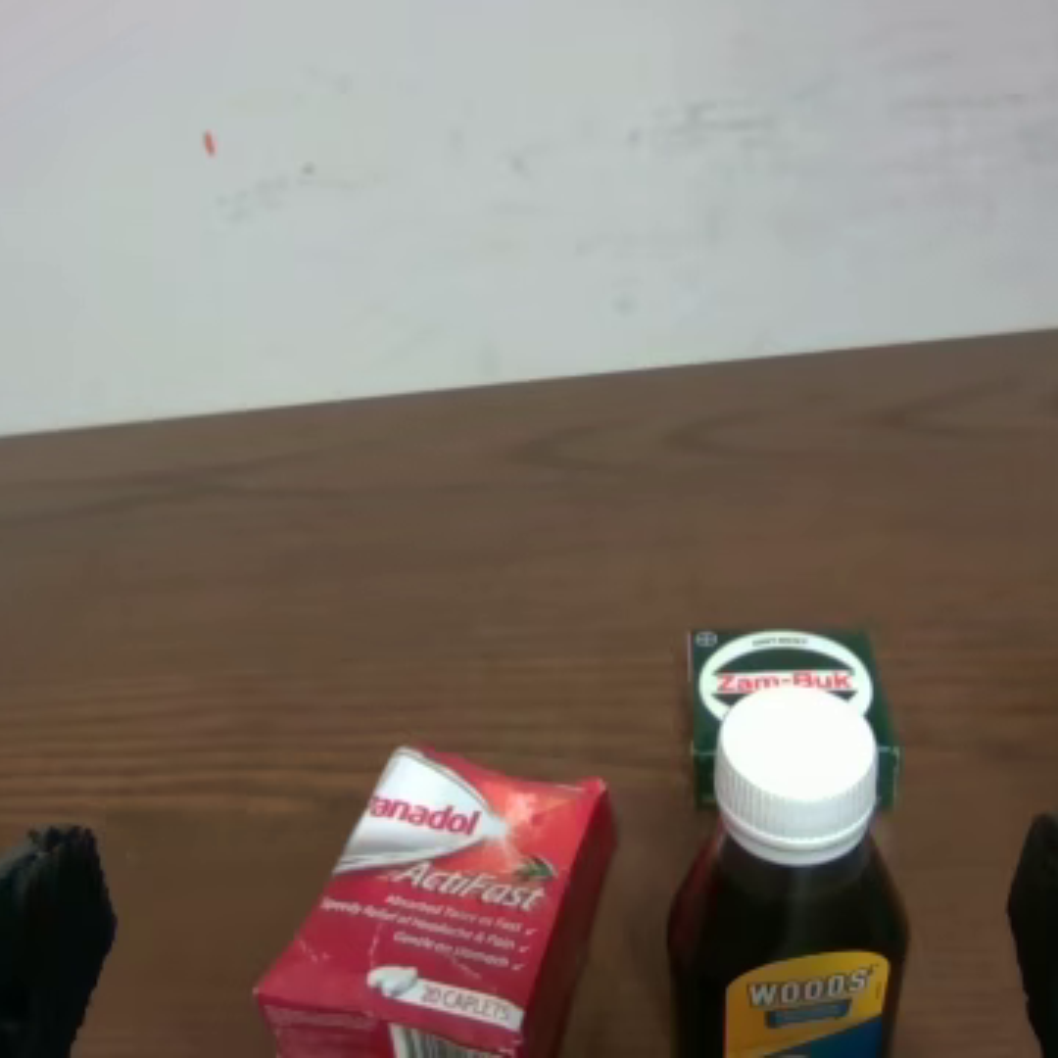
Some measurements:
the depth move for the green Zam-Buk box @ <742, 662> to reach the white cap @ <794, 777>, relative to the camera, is closer
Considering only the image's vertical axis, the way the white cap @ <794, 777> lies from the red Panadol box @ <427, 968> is up.
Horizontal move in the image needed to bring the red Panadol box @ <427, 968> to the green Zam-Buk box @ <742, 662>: right.
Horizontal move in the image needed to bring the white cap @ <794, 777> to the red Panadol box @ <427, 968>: left.
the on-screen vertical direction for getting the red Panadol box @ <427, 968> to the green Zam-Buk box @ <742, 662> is up
